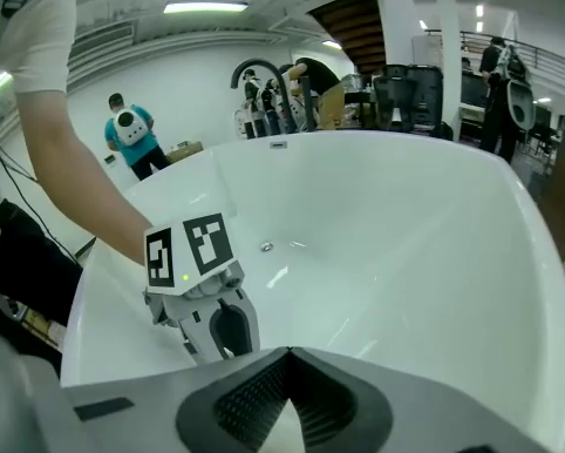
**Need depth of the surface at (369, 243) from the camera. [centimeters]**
57.1 cm

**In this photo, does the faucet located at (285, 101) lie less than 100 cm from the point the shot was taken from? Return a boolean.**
true

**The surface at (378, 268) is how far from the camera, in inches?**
22.2 in

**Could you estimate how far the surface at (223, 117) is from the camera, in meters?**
3.376 m

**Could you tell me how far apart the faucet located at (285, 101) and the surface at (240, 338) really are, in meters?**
0.735 m

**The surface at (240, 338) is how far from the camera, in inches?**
7.7 in

